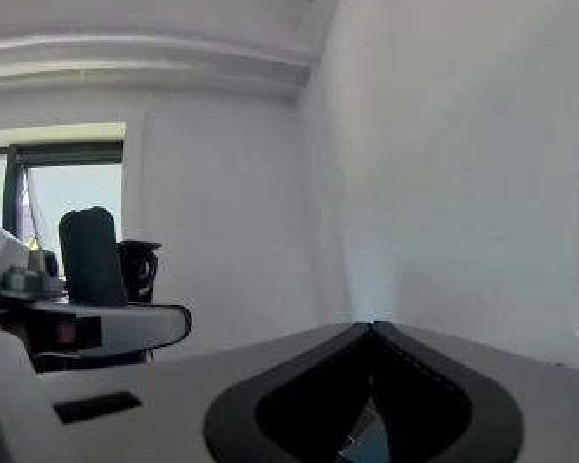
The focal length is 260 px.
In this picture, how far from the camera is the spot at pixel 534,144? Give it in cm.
about 32.9 cm
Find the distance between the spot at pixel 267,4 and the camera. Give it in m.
about 1.529 m
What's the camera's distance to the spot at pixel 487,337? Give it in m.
about 0.490 m
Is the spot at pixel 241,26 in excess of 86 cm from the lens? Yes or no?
yes
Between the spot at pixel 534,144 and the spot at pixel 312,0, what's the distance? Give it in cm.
about 170.9 cm
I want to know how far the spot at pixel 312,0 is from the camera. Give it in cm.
about 134.4 cm
